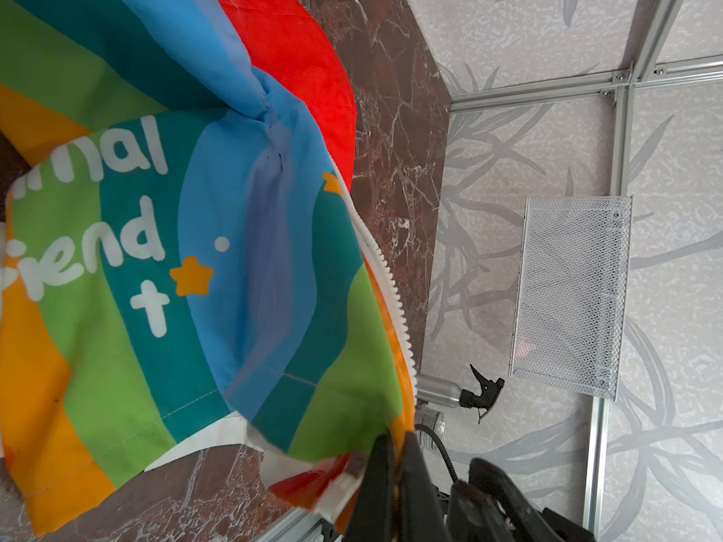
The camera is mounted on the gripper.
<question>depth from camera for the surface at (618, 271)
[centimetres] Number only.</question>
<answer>58.8</answer>
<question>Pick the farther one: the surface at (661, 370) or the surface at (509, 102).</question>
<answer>surface at (509, 102)</answer>
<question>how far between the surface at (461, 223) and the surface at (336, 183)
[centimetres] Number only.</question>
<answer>73.1</answer>
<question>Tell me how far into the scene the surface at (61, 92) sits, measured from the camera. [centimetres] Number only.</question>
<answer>16.7</answer>
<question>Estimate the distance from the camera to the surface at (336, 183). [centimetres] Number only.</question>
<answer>12.1</answer>
